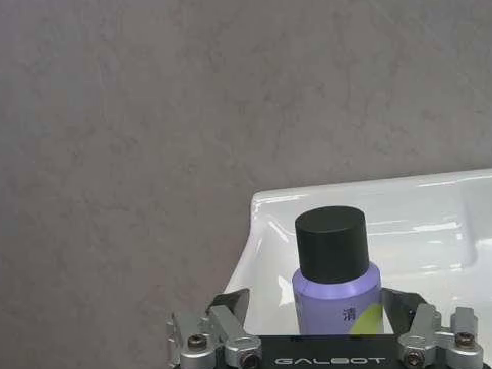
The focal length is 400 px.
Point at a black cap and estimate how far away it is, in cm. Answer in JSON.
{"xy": [331, 234], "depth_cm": 18.0}
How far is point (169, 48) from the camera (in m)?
0.394
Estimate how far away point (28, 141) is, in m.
0.440
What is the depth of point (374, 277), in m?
0.193
